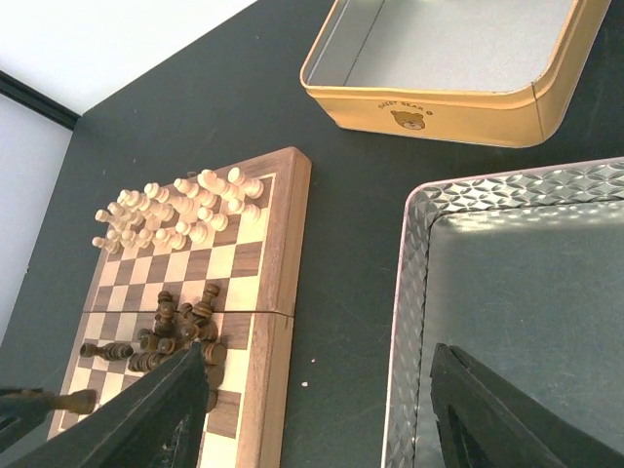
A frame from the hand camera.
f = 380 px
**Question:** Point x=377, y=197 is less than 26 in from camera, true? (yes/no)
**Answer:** yes

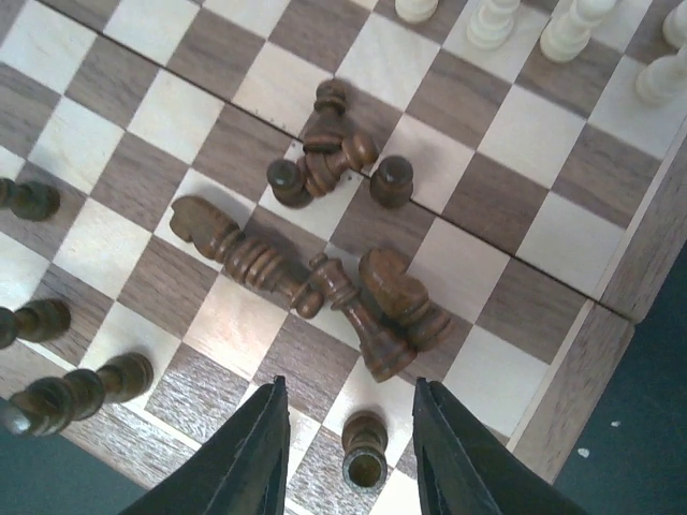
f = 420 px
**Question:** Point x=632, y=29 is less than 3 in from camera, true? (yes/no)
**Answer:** no

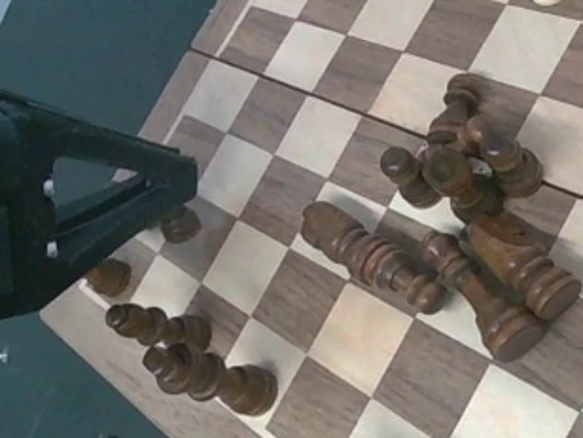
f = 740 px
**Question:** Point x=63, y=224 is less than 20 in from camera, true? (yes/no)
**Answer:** yes

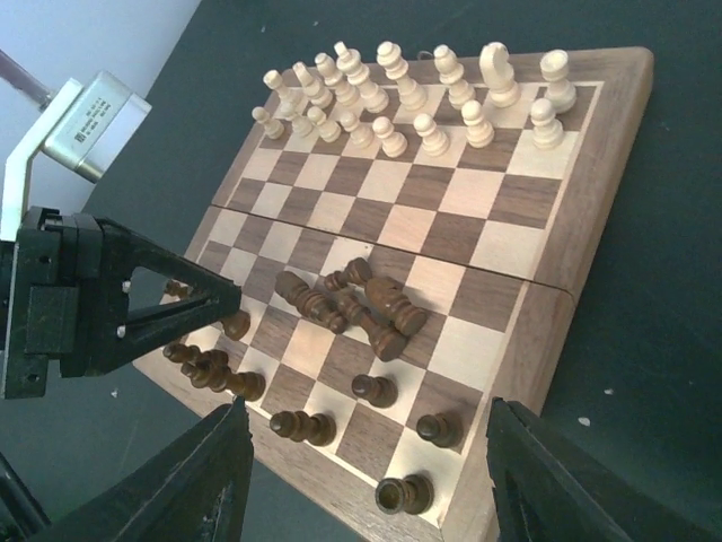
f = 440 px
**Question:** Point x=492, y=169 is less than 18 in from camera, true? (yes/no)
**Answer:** yes

